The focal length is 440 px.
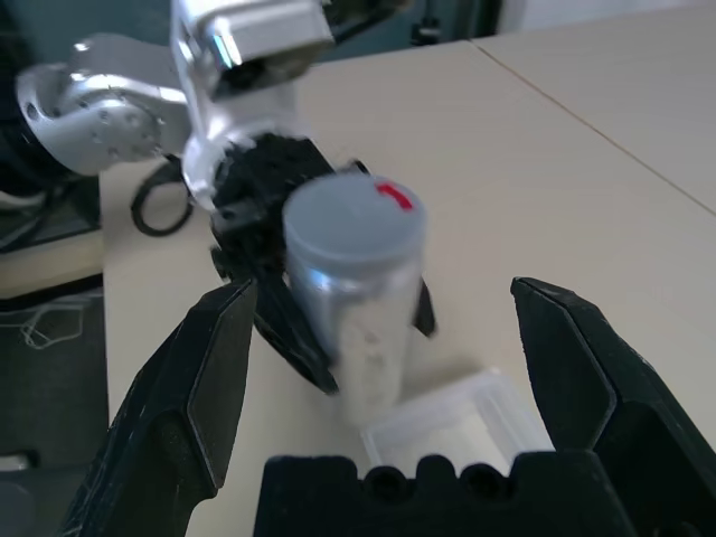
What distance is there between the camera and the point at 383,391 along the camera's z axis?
0.656 feet

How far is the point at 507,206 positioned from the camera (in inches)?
18.68

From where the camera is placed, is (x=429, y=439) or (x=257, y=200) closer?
(x=257, y=200)

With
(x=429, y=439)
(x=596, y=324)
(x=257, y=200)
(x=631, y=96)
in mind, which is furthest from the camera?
(x=631, y=96)

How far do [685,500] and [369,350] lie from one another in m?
0.117

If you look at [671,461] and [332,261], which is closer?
[671,461]

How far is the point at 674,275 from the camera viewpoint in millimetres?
402

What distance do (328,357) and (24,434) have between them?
123.7 centimetres

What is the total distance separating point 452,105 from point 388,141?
0.142 metres

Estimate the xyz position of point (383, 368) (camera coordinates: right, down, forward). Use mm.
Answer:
(14, 43, 187)

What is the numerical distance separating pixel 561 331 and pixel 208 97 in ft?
0.563

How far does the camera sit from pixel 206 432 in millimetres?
82

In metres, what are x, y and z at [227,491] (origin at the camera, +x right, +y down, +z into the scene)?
(-0.076, 0.139, 0.273)

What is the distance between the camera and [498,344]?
0.352 meters

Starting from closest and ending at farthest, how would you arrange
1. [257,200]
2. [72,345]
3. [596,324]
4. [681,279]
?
[596,324], [257,200], [681,279], [72,345]

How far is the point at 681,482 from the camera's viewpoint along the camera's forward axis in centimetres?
6.7

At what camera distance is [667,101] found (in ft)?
2.117

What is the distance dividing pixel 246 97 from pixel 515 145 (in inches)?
17.56

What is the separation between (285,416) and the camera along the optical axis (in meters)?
0.308

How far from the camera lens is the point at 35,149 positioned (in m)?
0.243

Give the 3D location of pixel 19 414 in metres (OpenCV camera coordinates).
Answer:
(-0.829, 0.368, 1.098)

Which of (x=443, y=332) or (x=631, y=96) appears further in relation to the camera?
(x=631, y=96)

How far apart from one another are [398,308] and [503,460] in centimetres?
18.6
